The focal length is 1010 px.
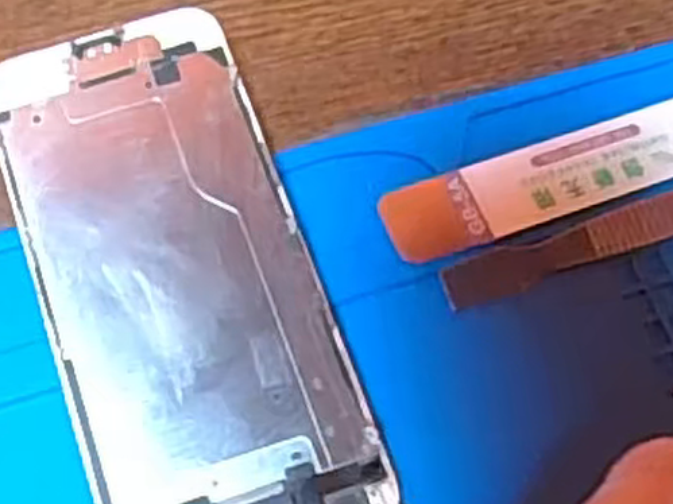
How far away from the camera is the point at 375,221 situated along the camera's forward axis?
0.260 meters

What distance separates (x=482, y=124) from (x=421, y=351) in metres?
0.064

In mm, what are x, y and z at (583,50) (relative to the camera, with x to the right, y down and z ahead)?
(68, -57, 291)

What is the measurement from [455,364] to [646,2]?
123 millimetres

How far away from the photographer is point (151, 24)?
0.255 meters

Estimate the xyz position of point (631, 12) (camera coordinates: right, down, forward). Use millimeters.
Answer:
(82, -68, 296)

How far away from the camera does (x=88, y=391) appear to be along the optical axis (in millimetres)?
229

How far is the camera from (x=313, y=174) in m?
0.262

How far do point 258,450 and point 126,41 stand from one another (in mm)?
107

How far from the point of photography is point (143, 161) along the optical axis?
0.245m

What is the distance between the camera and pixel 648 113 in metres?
0.283

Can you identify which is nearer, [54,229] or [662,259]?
[54,229]

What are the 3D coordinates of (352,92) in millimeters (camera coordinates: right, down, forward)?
(4, -44, 277)

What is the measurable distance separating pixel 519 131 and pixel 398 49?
0.040 meters

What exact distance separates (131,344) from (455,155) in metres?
0.098

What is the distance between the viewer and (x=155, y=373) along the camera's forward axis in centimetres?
23.4

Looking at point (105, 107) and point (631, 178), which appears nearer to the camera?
point (105, 107)

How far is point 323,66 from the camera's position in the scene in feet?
0.913

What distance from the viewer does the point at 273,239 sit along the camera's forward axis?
9.63 inches

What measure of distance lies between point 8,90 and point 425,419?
12.9cm

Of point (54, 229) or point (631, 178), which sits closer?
point (54, 229)
